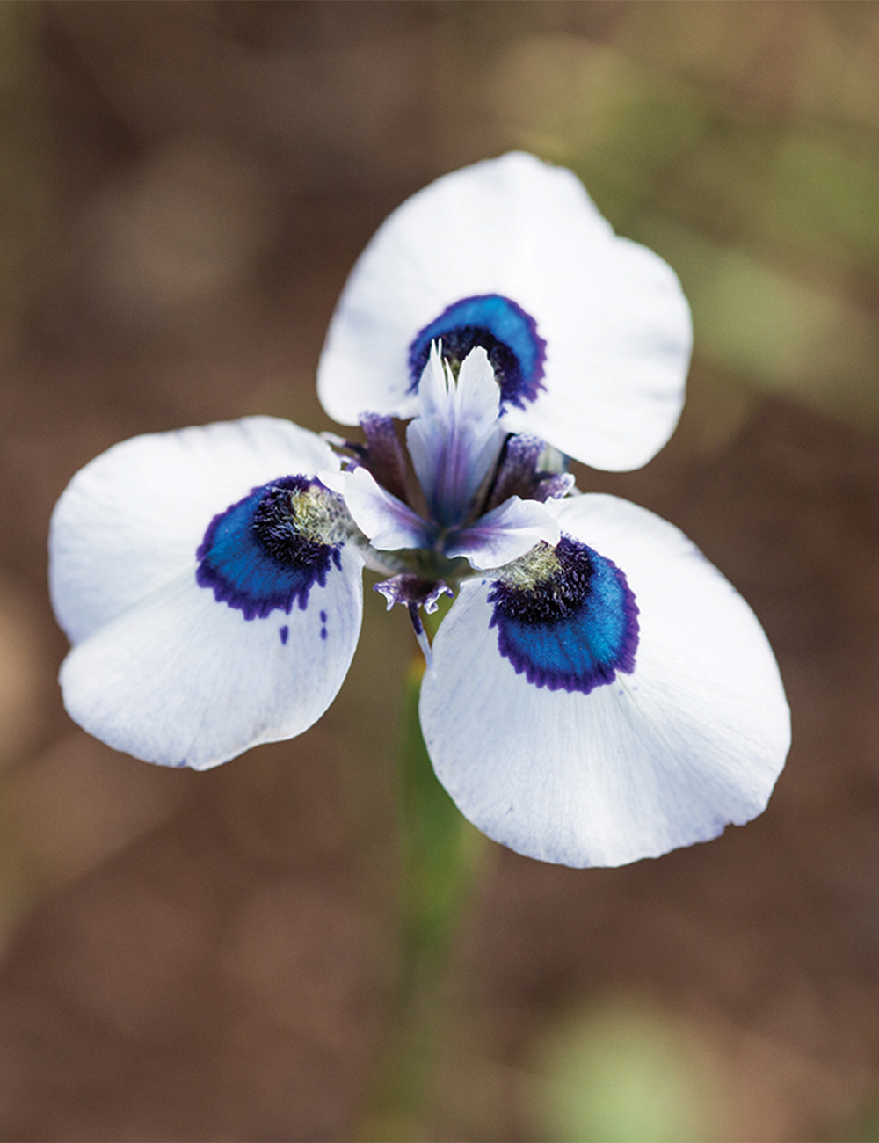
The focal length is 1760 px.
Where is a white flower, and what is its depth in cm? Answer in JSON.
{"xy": [474, 509], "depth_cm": 13.1}
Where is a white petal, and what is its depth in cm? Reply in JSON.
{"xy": [537, 273], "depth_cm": 13.7}
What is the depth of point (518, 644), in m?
0.119
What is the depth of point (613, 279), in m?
0.135
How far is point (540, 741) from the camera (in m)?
0.116
